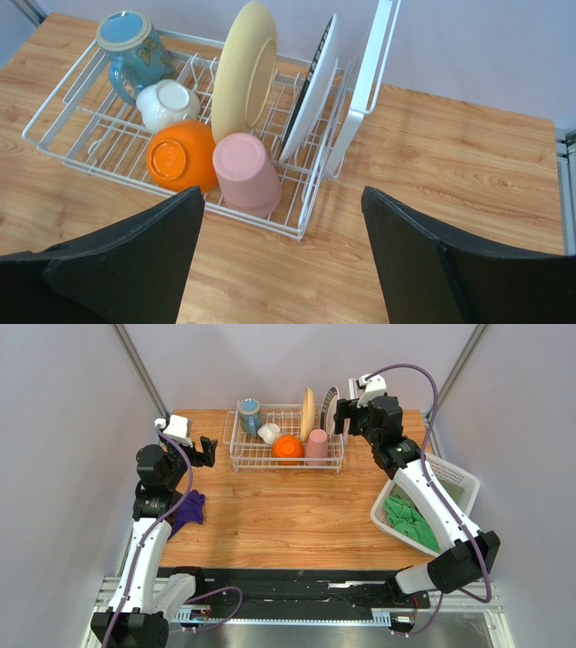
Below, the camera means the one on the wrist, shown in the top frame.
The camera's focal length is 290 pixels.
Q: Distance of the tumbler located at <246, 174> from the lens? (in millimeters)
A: 317
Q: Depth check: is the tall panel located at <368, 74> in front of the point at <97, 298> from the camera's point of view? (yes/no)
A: No.
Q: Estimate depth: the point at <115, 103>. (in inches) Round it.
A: 23
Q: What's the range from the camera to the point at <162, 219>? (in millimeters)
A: 102
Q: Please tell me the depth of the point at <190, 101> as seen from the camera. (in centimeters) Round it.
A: 47
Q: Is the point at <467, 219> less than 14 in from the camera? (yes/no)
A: No.
